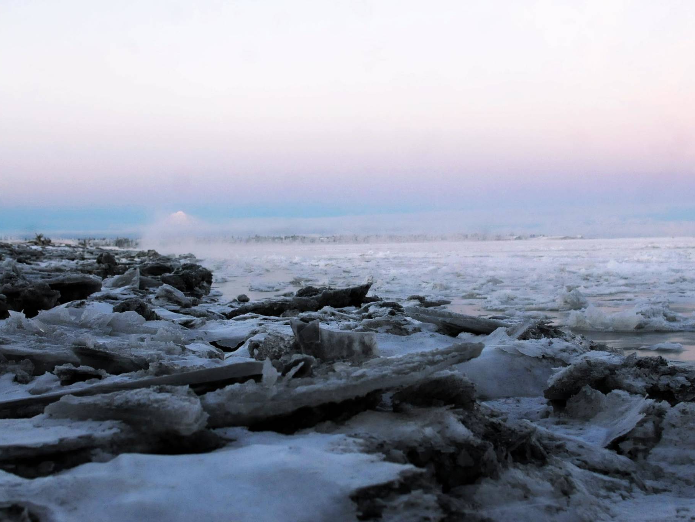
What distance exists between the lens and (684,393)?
249 centimetres

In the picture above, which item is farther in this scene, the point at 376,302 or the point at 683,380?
the point at 376,302

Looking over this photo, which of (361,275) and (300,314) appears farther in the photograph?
(361,275)

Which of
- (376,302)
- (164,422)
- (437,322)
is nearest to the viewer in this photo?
(164,422)

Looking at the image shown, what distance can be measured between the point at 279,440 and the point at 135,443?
37 cm

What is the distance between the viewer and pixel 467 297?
26.9 feet

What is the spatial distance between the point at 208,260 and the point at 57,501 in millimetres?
23777

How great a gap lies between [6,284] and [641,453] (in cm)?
472

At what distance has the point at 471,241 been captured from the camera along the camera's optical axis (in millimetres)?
47599

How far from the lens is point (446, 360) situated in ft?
5.65

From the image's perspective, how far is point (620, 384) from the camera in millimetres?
2455

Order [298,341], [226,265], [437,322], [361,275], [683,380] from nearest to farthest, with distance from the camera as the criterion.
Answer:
[298,341]
[683,380]
[437,322]
[361,275]
[226,265]

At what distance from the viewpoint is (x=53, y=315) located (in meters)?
3.39

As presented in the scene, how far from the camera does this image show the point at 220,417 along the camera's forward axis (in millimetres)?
1523

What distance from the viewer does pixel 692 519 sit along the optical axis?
1.47 metres

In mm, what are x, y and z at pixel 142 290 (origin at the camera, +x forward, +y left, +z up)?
(7202, 2736, -392)

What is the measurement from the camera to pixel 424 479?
4.25 feet

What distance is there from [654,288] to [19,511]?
9.78 meters

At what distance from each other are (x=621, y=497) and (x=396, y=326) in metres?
2.26

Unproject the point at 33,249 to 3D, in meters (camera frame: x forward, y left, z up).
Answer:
(21.54, 12.52, 0.46)

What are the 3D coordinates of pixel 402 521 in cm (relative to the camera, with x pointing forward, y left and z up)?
(116, -12, -56)

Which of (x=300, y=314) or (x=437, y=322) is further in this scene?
(x=300, y=314)

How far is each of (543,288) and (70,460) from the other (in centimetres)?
891
